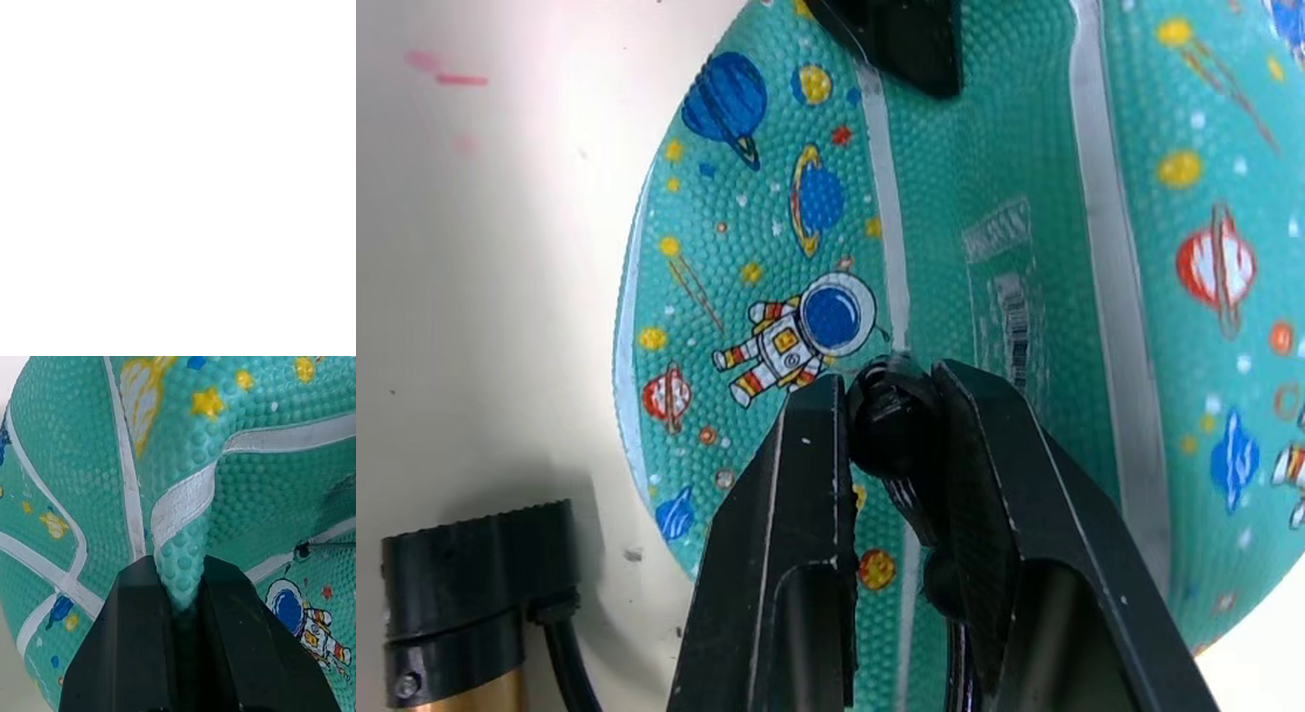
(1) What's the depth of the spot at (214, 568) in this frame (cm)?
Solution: Approximately 8.1 centimeters
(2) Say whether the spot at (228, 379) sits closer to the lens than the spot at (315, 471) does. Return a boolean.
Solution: True
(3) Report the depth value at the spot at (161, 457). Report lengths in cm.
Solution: Approximately 7.7 centimeters
